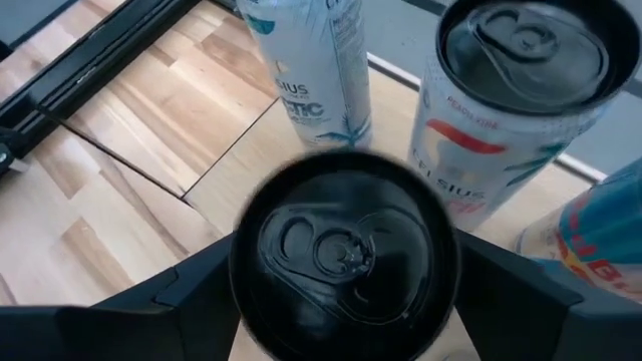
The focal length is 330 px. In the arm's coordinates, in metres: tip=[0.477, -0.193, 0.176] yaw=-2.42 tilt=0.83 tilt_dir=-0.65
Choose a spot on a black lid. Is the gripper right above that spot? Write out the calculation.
Black lid: pixel (344, 257)
Spot straight below the gripper: (349, 238)
Error right in the image ~ 0.001 m
Error up in the image ~ -0.012 m
Image right, in the arm's axes = (cos(yaw), sin(yaw)) = (cos(-2.42), sin(-2.42)) = (-0.751, -0.661)
Image up, in the arm's axes = (-sin(yaw), cos(yaw)) = (0.661, -0.751)
Move = error right * image right + error up * image up = 0.001 * (-0.751, -0.661) + (-0.012) * (0.661, -0.751) = (-0.009, 0.008) m
Target = tip + move = (0.477, -0.193) + (-0.009, 0.008) = (0.468, -0.185) m
Length of the move = sqrt((-0.009)**2 + 0.008**2) = 0.012 m
Lined up (within 0.02 m)? 0.012 < 0.02, so yes
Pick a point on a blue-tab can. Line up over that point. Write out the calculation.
Blue-tab can: pixel (587, 236)
Spot straight below the gripper: (349, 238)
Error right in the image ~ 0.096 m
Error up in the image ~ 0.009 m
Image right, in the arm's axes = (cos(yaw), sin(yaw)) = (cos(-2.42), sin(-2.42)) = (-0.751, -0.661)
Image up, in the arm's axes = (-sin(yaw), cos(yaw)) = (0.661, -0.751)
Move = error right * image right + error up * image up = 0.096 * (-0.751, -0.661) + 0.009 * (0.661, -0.751) = (-0.066, -0.070) m
Target = tip + move = (0.477, -0.193) + (-0.066, -0.070) = (0.411, -0.263) m
Length of the move = sqrt((-0.066)**2 + (-0.070)**2) = 0.096 m
Lined up before the move (within 0.02 m)? 0.096 >= 0.02, so no
